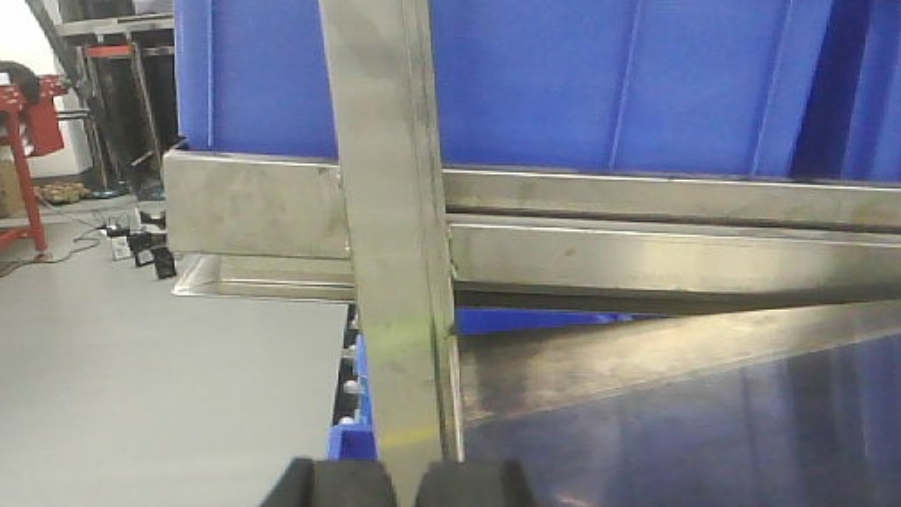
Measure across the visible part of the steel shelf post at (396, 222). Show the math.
True span ≈ 6.0 cm
Opposite edges: (350, 228), (444, 216)
Apparent span = √((444 - 350)² + (228 - 216)²) = 95 px
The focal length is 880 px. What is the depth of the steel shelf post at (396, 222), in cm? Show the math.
Distance from the camera = focal length × true span / apparent span = 880 × 6.0 / 95 = 55.6 cm
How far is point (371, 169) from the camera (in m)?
0.549
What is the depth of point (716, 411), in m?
0.450
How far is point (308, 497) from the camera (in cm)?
10.3
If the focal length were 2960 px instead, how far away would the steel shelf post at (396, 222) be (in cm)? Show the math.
Distance from the camera = focal length × true span / apparent span = 2960 × 6.0 / 95 = 186.9 cm
